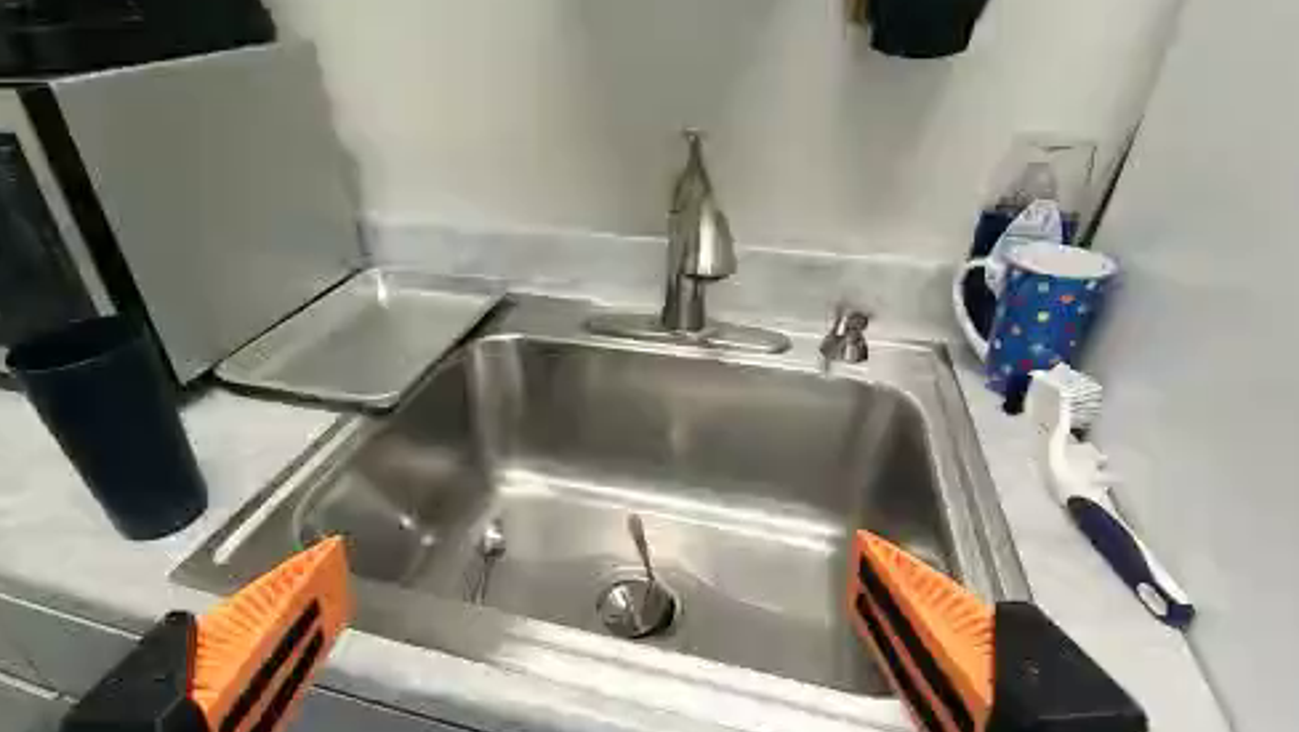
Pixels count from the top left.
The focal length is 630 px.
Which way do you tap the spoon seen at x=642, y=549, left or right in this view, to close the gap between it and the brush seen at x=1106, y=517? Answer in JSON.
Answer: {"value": "right"}
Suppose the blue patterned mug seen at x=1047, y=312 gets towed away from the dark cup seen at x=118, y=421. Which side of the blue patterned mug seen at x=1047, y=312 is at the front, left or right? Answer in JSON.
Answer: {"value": "right"}
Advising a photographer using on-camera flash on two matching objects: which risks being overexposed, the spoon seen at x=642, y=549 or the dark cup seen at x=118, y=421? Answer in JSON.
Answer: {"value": "the dark cup"}
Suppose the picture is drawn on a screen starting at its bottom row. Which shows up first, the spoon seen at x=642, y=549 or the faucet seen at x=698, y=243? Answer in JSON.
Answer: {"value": "the spoon"}
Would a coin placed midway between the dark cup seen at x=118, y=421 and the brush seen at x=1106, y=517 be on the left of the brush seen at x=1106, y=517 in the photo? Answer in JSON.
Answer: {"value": "yes"}
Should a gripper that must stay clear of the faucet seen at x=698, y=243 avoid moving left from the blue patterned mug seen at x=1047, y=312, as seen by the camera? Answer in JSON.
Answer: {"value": "yes"}
